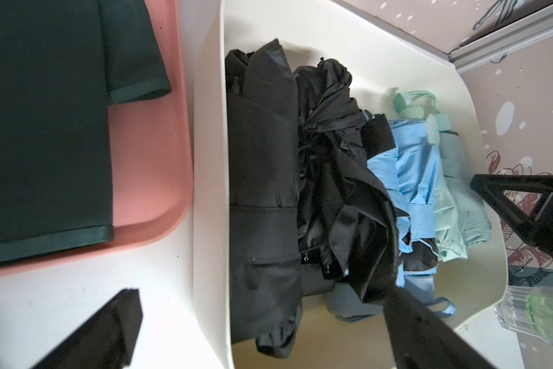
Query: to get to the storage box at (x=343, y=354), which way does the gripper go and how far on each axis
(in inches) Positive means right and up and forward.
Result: (2.2, -4.3, 1.5)
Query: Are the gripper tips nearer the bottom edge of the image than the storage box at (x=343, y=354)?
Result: no
